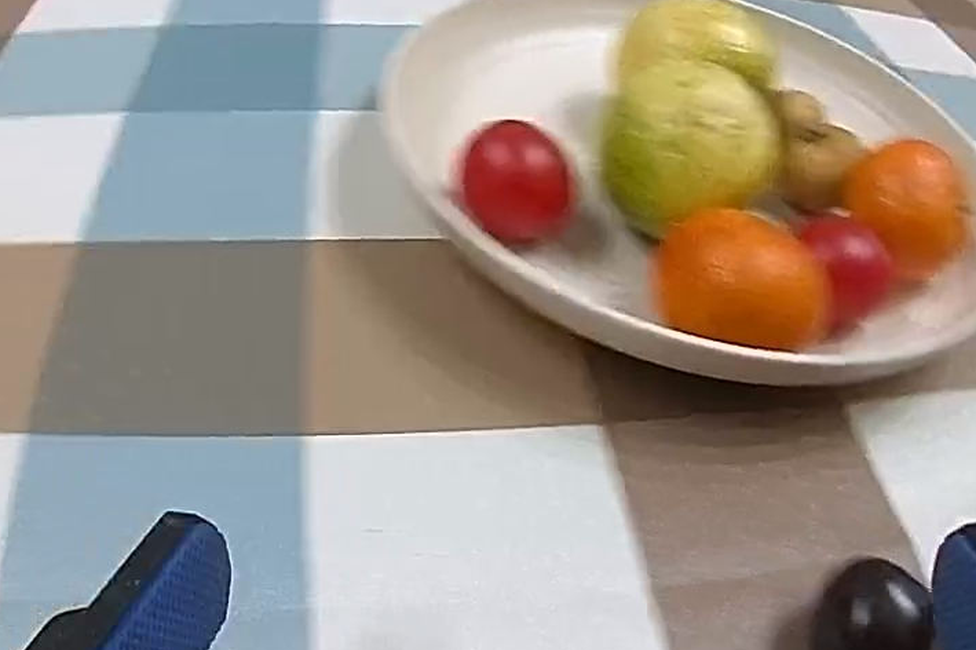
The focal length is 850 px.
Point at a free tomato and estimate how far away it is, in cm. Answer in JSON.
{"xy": [515, 181], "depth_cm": 24.2}
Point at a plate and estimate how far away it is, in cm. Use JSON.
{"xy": [522, 50], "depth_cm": 33.5}
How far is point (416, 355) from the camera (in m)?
0.225
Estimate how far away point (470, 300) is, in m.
0.245
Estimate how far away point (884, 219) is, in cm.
25.8
